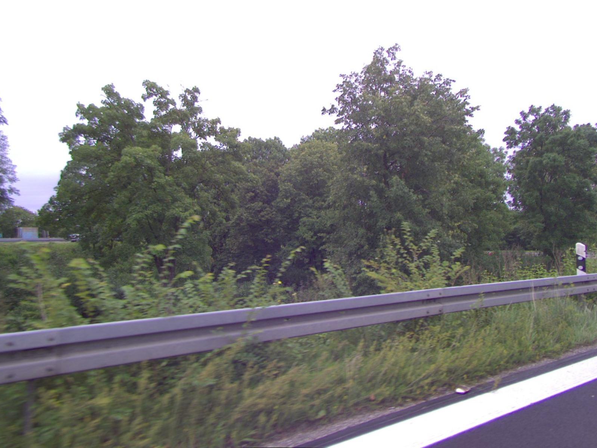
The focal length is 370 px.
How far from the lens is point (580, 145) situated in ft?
82.4

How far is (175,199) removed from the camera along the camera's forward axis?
15.5 metres

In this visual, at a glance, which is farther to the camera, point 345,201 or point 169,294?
point 169,294

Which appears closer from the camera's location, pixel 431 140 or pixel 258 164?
pixel 431 140

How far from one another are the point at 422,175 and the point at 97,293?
72.7 feet

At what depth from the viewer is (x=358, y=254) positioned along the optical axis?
1217 cm

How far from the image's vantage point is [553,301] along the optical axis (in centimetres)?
568

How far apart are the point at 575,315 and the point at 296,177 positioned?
30.4m

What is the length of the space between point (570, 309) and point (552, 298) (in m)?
0.39

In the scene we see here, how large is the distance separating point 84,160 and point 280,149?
98.0 ft

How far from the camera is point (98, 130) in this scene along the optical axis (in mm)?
18863

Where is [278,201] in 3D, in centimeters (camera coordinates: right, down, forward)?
(-187, -201, 3352)

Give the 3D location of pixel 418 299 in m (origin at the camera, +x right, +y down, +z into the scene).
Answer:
(1.43, 0.87, 4.47)

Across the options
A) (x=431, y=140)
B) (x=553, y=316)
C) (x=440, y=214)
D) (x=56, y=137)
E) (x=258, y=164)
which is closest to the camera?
(x=553, y=316)

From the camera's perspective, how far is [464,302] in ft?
15.6

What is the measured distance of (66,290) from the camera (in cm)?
2311

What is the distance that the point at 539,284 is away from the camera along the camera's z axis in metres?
5.94

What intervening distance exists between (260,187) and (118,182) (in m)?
15.7

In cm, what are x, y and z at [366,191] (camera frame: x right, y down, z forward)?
(203, -93, 1114)

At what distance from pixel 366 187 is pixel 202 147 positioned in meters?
10.5

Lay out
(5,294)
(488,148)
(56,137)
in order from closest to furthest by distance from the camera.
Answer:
1. (56,137)
2. (5,294)
3. (488,148)

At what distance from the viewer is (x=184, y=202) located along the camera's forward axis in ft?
49.9

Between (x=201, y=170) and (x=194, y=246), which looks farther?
(x=201, y=170)
